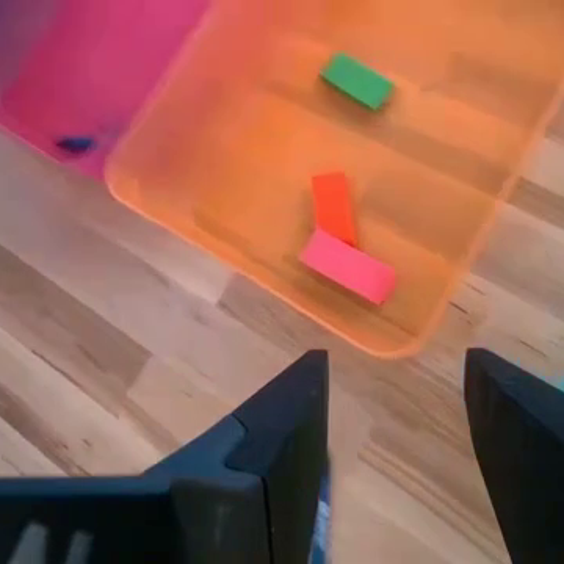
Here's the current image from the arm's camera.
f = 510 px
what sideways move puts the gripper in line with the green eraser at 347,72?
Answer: Left: 0.016 meters.
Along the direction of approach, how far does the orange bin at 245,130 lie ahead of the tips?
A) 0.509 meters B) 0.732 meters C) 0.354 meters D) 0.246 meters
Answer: D) 0.246 meters
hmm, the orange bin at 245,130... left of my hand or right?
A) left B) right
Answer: A) left
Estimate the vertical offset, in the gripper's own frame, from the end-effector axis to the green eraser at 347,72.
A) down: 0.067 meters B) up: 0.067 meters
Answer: B) up: 0.067 meters
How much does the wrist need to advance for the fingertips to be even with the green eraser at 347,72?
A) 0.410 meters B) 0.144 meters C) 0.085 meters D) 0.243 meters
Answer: D) 0.243 meters
